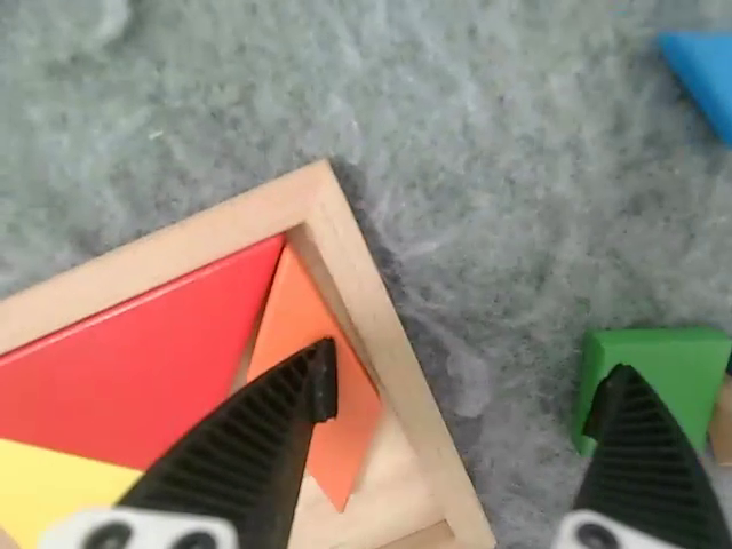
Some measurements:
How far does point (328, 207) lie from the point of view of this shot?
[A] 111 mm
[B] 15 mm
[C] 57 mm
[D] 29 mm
[A]
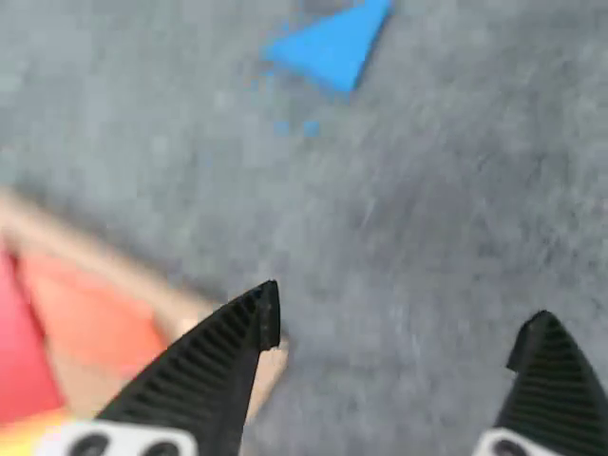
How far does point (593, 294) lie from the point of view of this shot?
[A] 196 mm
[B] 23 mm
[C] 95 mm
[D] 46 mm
[A]
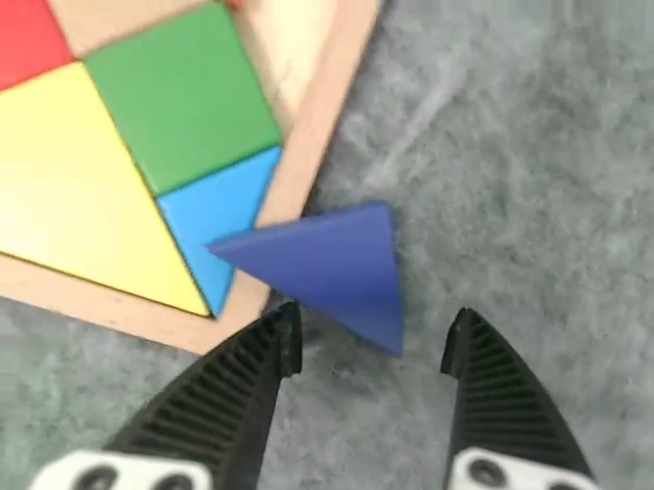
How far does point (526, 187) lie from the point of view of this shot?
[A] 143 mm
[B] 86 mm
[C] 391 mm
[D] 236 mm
[A]
